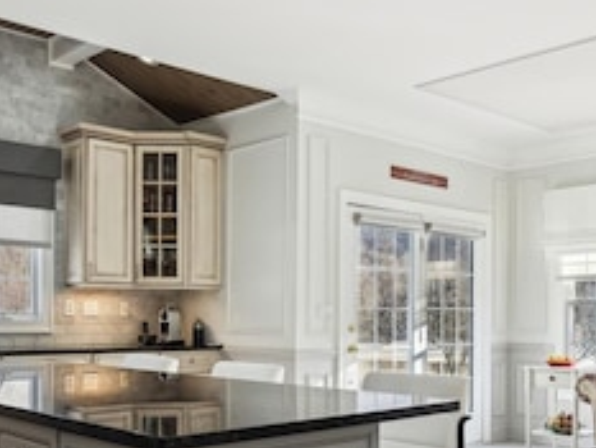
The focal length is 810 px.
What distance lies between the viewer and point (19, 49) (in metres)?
6.00

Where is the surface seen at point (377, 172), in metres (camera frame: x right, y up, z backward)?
(0.62, 0.38, -6.24)

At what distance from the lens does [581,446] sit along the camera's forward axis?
627cm

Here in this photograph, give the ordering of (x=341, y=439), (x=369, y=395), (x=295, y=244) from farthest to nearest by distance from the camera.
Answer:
(x=295, y=244)
(x=369, y=395)
(x=341, y=439)

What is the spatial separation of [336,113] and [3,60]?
2.36 m

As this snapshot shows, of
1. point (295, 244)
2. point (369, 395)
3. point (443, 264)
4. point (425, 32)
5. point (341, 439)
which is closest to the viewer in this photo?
point (341, 439)

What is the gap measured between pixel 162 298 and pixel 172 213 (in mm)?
802

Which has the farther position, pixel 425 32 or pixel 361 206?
pixel 361 206

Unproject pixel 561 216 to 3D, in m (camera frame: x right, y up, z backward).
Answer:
(2.25, 0.05, -6.79)

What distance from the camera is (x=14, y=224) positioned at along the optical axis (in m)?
5.70

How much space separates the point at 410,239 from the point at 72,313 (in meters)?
2.68

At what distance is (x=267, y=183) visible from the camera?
5.93 m

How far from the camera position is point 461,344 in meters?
6.87

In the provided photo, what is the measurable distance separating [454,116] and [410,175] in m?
0.57

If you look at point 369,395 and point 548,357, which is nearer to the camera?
point 369,395

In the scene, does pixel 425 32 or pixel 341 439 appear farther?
pixel 425 32

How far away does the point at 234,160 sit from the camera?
625 cm

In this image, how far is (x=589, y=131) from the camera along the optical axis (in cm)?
668

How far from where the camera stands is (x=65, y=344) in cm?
594

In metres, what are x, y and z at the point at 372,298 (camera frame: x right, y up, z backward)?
(0.58, -0.58, -6.18)

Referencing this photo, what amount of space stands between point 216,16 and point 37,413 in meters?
2.96

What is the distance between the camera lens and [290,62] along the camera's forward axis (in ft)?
16.9

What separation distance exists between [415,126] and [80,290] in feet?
9.43
